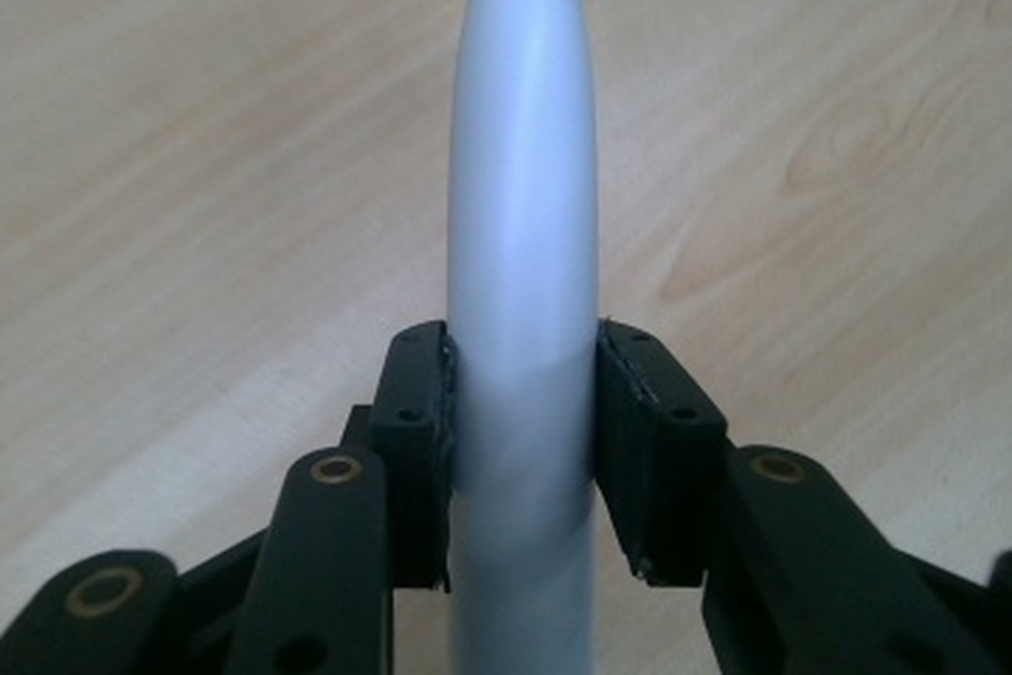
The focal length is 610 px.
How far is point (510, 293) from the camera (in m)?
0.091
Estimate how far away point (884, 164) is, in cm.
19.9
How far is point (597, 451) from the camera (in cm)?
9.7
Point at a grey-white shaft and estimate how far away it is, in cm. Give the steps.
Location: (524, 127)
Edge pixels: (453, 337), (591, 337)
Size in pixels = 591 − 453 = 138 px
Physical size ≈ 2.1 cm
Distance = focal length × physical size / size in pixels = 610 × 2.1 / 138 = 9.3 cm
